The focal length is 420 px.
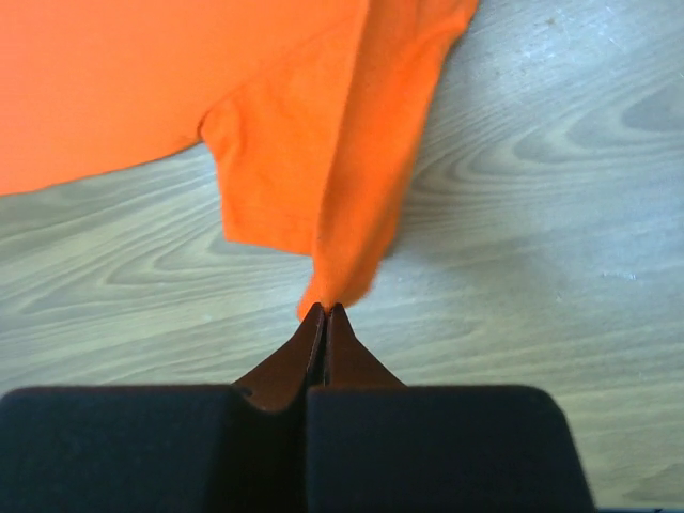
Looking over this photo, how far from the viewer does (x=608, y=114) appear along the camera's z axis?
0.555 ft

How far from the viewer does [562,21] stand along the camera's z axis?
0.543 feet

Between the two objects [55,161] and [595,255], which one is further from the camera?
[55,161]

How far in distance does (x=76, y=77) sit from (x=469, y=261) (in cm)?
24.6

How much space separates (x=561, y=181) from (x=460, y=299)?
0.234 ft

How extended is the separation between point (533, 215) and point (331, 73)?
0.372 feet

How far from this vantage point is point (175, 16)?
0.697 ft

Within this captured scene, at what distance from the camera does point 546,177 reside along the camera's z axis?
0.183 m

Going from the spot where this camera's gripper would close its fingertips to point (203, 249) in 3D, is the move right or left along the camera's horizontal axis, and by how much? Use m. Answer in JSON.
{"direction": "left", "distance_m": 0.078}

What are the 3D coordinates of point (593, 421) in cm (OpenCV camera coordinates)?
(12.3, 8.1, 20.5)

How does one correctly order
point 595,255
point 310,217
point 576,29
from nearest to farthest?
1. point 576,29
2. point 595,255
3. point 310,217

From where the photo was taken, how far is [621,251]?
18.1cm

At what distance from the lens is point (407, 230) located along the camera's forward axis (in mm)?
208

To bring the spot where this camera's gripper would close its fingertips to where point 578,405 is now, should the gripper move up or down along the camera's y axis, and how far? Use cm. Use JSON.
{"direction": "down", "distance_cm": 5.3}

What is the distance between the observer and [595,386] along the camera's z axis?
201mm

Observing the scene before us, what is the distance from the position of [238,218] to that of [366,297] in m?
0.081

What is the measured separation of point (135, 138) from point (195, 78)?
0.055 m

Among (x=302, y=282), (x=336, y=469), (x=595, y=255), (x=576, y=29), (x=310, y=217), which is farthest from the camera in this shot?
(x=302, y=282)

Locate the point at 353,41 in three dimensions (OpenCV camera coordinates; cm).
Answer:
(0.4, -9.5, 18.1)

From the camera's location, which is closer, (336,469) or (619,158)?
(336,469)

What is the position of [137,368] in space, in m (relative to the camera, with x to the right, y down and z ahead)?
(-0.147, 0.078, 0.296)

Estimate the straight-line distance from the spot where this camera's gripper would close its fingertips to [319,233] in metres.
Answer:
0.062

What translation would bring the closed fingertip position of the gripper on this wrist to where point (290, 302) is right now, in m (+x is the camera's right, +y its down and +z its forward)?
(-0.025, 0.006, 0.092)

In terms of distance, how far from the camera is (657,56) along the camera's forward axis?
159 millimetres

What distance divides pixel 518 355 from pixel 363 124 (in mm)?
135

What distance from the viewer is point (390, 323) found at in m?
0.225

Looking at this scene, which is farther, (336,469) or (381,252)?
(381,252)
